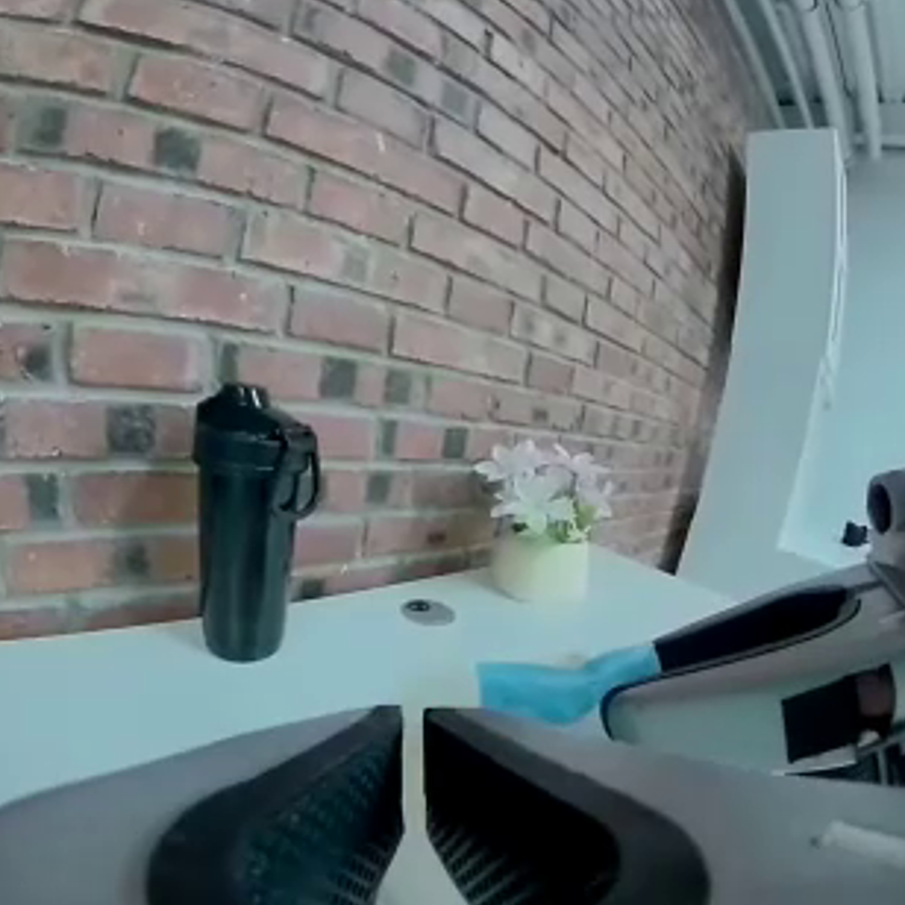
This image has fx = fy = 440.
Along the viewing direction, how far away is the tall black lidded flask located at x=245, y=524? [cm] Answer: roughly 29.8 centimetres
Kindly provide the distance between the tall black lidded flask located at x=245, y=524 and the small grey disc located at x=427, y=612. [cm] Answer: roughly 23.7 centimetres
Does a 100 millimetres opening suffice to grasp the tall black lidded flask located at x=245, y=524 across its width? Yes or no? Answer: yes
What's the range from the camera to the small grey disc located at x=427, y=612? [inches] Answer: roughly 18.2 inches
